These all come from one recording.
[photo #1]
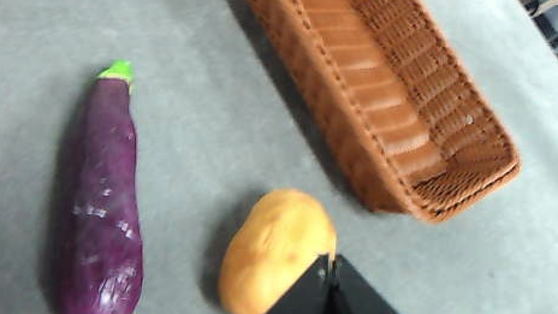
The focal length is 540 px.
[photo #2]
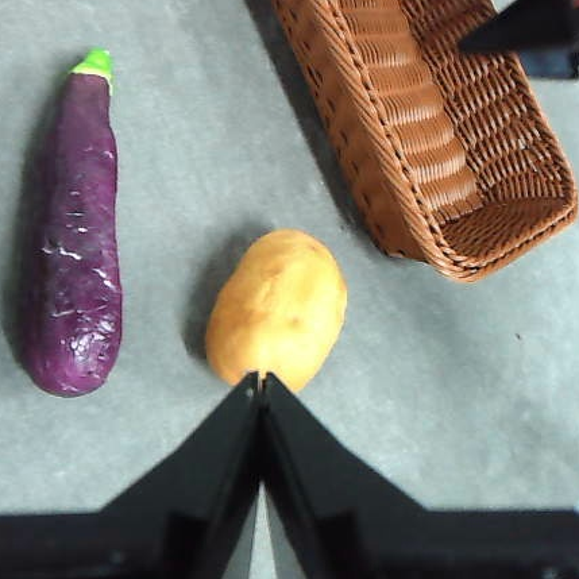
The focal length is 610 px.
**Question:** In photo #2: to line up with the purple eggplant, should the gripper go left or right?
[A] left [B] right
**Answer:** A

